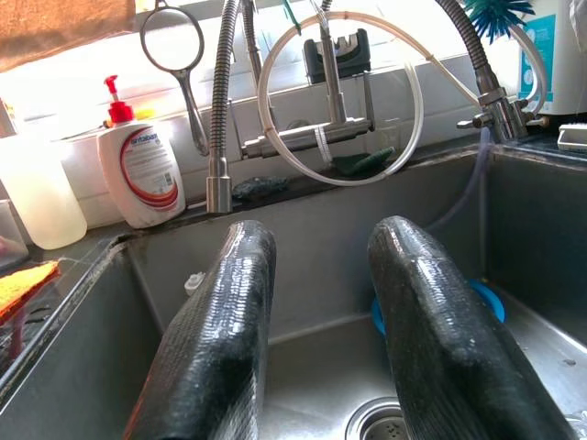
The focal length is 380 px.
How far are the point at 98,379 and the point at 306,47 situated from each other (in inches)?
17.95

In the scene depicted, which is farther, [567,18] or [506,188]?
[506,188]

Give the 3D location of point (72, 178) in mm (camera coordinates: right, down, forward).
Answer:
(-303, -53, 495)

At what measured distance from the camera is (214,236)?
0.487 metres

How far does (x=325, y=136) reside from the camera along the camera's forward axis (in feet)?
1.606

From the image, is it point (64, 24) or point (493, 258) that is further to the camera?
point (493, 258)

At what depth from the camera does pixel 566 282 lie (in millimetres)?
430

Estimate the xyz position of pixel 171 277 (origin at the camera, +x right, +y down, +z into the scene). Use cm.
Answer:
(-16.7, 8.1, 49.2)

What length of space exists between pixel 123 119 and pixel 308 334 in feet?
1.292

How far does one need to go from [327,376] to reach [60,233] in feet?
1.300

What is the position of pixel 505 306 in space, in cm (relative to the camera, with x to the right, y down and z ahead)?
(30.3, 12.9, 52.3)

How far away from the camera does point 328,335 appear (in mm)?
546

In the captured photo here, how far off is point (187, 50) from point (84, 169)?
0.212 metres

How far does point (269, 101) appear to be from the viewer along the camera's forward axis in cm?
47.3

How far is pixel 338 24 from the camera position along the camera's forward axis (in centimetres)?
51.4

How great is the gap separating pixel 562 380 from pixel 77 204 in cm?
63.5

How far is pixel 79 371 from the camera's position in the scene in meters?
0.303

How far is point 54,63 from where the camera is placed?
50.6 cm

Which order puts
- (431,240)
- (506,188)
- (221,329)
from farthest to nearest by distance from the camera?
(506,188), (431,240), (221,329)

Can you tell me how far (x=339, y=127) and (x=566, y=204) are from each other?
28.0 centimetres

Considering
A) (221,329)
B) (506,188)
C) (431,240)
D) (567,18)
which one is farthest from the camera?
(506,188)

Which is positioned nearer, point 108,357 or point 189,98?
point 108,357

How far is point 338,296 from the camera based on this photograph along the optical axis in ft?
1.802
